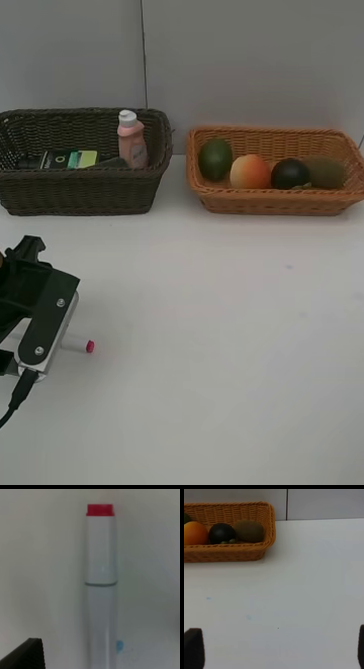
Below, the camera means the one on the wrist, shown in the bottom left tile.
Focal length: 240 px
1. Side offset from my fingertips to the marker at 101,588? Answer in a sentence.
The arm's lateral step to align the jaws with the marker at 101,588 is 1.0 cm to the left.
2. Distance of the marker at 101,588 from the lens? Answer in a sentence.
The marker at 101,588 lies at roughly 12.4 cm from the camera.
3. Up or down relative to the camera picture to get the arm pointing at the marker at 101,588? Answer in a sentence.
In my own camera frame, to point at the marker at 101,588 I have to go up.
